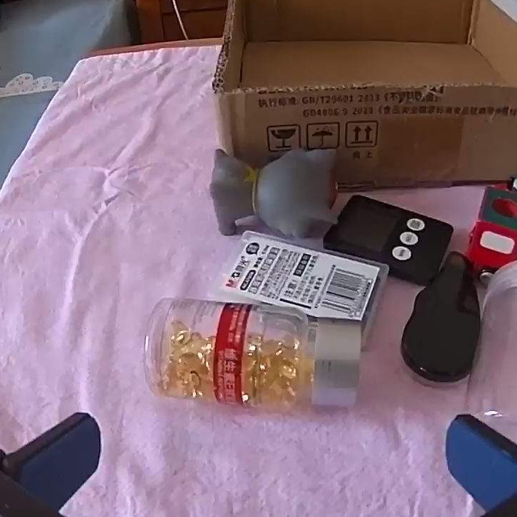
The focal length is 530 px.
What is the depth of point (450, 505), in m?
0.21
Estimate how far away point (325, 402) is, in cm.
22.5
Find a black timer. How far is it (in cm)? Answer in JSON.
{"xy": [372, 230], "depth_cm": 31.3}
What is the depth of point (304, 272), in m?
0.29
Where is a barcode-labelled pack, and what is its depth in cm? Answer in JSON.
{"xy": [329, 285], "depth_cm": 28.3}
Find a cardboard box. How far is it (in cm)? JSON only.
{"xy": [424, 86], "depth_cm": 29.3}
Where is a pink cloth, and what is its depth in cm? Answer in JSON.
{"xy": [100, 224], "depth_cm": 33.9}
